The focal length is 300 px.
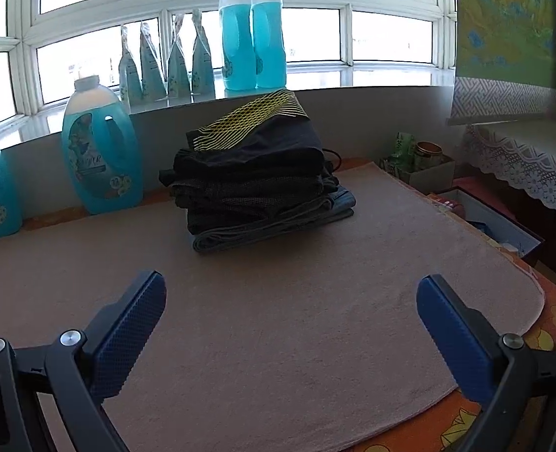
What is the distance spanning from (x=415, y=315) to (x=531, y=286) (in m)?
0.199

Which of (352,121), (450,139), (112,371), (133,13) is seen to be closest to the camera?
(112,371)

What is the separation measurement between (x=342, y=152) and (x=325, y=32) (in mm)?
954

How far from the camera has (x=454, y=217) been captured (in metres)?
0.492

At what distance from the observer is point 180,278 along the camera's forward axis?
401 mm

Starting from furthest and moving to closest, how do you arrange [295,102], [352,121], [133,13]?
[133,13], [352,121], [295,102]

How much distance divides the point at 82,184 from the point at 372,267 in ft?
1.850

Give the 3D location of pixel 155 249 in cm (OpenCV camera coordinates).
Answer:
(-19.6, 4.1, 46.2)

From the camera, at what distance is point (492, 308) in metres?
0.304

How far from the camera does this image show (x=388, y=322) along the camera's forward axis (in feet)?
1.042

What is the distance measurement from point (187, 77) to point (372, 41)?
118.5 cm

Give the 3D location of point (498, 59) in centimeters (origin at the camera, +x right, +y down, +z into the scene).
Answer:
(75.4, -54.0, 71.5)

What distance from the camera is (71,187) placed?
0.587m

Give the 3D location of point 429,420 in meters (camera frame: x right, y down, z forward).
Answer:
(0.133, 0.182, 0.211)

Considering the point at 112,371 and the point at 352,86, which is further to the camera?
the point at 352,86

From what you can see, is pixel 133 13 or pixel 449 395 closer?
pixel 449 395

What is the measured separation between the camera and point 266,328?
12.87 inches

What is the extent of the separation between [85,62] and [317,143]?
4.231ft

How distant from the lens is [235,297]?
1.217 ft

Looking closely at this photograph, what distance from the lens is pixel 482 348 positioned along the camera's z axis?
0.064 meters

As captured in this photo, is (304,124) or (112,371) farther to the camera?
(304,124)

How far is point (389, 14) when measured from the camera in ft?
4.205

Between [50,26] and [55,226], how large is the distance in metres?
1.069
